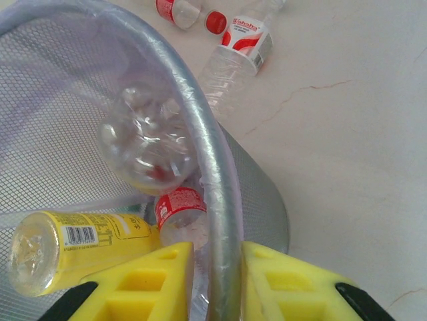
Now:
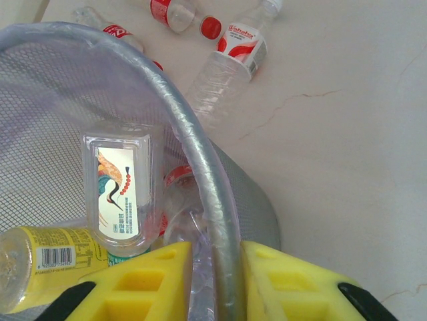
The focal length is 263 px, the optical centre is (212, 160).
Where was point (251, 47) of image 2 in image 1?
[256, 40]
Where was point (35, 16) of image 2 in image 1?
hidden
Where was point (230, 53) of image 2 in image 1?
[234, 47]
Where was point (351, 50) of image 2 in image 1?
[360, 39]
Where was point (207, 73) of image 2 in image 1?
[211, 67]
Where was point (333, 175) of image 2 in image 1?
[342, 169]
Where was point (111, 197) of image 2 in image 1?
moved
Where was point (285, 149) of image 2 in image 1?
[292, 143]
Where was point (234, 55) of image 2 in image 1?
[238, 48]
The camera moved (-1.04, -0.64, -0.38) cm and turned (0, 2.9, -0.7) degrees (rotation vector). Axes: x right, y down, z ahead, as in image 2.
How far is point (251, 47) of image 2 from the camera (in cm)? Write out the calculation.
In image 1: (256, 40)
Lens distortion: small
Without the rotation = (256, 40) rotated by (0, -2.9, 0.7) degrees = (244, 41)
Disparity in x = 244 − 251 = -7 px, too small to triangulate
Estimated depth ≈ 34.5 cm
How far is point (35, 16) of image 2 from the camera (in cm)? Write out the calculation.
In image 1: hidden, so can't triangulate
Estimated depth ≈ 66.4 cm
